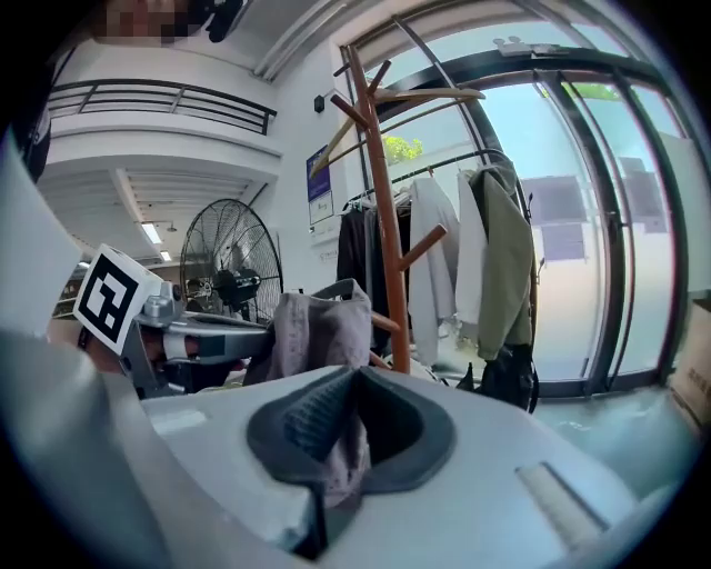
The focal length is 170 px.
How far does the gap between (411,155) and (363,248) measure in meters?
0.974

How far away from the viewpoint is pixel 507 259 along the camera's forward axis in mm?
402

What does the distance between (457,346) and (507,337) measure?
43.42 inches

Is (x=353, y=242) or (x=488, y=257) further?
(x=353, y=242)

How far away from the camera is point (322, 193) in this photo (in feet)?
4.110

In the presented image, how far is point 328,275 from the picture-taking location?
4.412ft

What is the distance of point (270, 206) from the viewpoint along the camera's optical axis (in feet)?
6.067

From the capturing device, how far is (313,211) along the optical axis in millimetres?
1341

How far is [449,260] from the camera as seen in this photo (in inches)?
24.94

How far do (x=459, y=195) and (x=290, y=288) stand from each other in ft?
5.552

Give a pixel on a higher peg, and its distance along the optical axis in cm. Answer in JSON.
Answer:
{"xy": [424, 247], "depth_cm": 23.7}

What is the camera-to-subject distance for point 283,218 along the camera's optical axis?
1668mm

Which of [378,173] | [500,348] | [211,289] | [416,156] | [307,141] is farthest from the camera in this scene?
[307,141]

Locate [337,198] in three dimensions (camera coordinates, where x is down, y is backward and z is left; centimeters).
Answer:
(-65.4, -117.0, 14.9)

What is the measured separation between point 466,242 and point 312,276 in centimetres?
123.8

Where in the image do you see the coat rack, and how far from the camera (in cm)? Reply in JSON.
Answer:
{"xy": [387, 221], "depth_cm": 26.6}

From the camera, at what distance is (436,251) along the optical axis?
59.2cm

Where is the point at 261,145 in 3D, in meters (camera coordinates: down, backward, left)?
(-1.590, -1.413, 1.079)

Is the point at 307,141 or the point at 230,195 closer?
the point at 307,141
